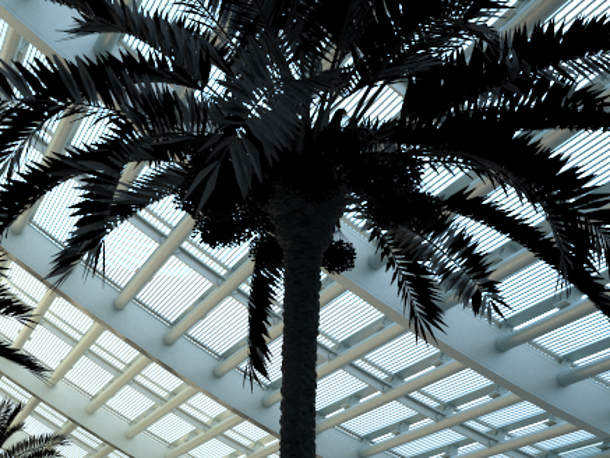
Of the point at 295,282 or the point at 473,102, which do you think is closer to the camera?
the point at 295,282

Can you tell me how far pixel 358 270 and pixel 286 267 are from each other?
6.53 m

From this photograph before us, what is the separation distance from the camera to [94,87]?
8.03 meters

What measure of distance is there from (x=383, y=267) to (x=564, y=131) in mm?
4043

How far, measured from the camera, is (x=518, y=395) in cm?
1526

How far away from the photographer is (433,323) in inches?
402

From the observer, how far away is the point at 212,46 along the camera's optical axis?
922cm

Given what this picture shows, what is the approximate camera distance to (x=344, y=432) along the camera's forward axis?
68.0ft

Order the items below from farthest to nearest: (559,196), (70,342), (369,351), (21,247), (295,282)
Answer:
(70,342)
(21,247)
(369,351)
(295,282)
(559,196)

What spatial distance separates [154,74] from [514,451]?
11440 mm

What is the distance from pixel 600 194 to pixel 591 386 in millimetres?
7217

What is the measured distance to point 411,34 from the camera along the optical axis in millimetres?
7319

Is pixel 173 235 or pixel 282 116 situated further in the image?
pixel 173 235

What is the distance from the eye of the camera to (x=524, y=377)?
1510 cm

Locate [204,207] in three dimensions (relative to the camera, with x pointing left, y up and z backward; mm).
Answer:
(637, 123, -8013)

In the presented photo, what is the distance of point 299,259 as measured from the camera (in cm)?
814

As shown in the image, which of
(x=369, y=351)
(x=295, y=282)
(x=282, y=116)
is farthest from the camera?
(x=369, y=351)

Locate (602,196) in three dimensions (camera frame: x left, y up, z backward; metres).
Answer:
(-2.06, 0.21, -8.73)

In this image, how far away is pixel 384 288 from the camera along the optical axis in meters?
14.7

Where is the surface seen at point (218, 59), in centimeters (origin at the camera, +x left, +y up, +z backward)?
(59, 111, -889)

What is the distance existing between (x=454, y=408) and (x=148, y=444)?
9.37 m

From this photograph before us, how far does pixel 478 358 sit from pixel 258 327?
226 inches
